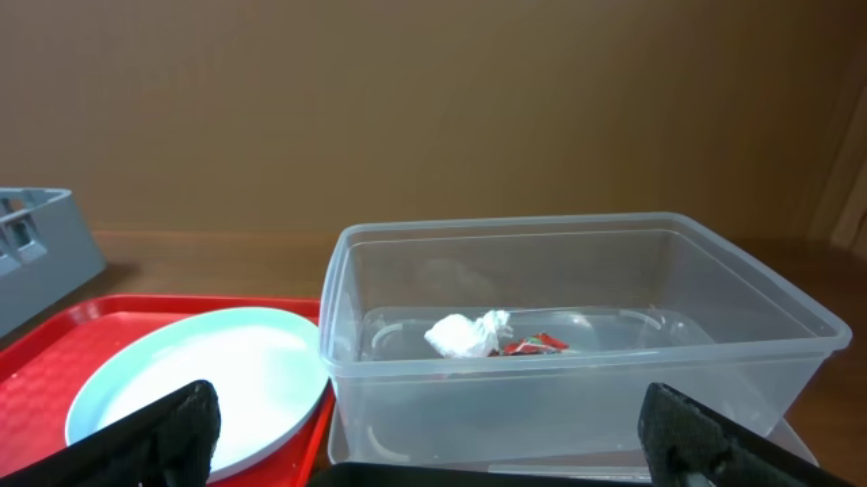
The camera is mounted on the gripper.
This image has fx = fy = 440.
Tell me the sideways distance I'd have to cover to line up with the plate near (245, 349). Give it in cm. -> Left: 16.4 centimetres
Please estimate how far the plate near (245, 349) lies ahead of the gripper tips along its pointing axis. Give it in cm. -> 23.9 centimetres
